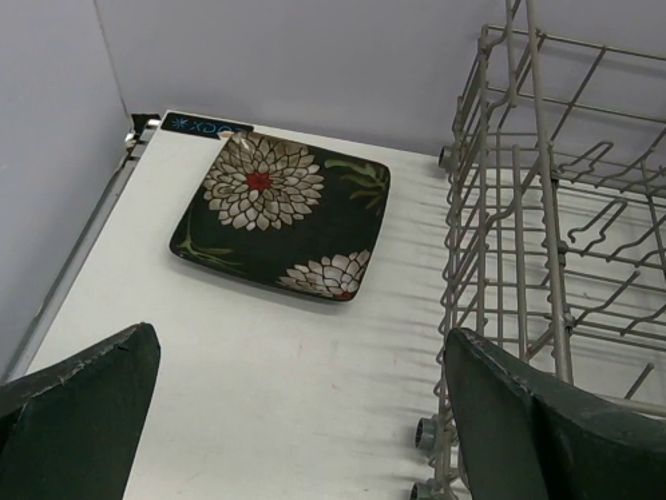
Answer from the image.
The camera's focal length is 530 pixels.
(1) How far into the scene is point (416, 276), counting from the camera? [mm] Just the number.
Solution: 539
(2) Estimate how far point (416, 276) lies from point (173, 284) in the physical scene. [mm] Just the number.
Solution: 243
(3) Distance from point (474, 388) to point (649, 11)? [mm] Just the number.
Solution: 524
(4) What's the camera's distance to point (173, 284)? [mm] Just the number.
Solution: 507
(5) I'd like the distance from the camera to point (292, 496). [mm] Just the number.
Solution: 399
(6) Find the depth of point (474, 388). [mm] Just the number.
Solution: 119
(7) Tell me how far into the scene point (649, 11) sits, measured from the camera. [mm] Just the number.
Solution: 499
